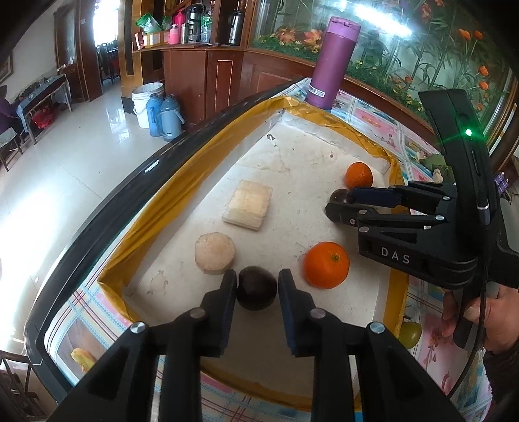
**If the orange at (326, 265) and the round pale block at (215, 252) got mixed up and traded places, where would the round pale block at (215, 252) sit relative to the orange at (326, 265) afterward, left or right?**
right

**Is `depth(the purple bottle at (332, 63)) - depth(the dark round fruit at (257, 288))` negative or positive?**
positive

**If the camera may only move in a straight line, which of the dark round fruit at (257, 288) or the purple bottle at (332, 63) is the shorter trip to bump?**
the dark round fruit

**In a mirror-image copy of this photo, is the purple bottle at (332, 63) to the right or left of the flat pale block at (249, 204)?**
left

